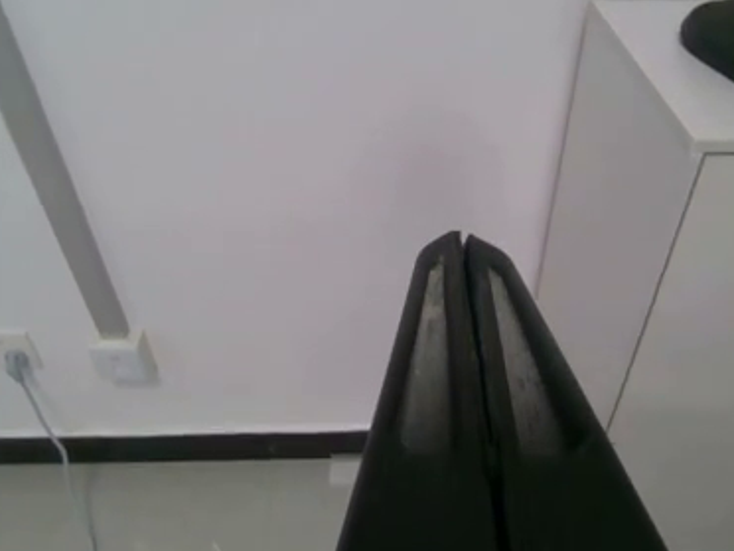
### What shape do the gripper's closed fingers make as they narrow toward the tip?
A tapering, triangular wedge

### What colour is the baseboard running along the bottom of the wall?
Black

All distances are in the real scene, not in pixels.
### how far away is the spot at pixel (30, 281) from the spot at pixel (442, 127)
roughly 23.7 in

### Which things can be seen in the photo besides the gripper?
Wall, cabinet, outlets, plug and cord, baseboard, floor, dark object

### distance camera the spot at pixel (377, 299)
roughly 37.1 in

